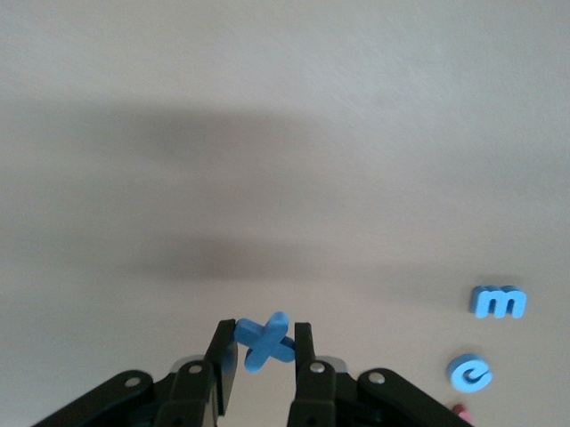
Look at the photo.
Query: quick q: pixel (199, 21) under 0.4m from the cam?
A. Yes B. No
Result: A
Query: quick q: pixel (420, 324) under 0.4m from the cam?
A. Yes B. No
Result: A
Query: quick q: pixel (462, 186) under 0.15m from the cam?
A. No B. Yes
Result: A
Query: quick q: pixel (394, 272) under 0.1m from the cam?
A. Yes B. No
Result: B
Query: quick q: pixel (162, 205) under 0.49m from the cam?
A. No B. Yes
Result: B
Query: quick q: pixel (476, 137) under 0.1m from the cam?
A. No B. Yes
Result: A
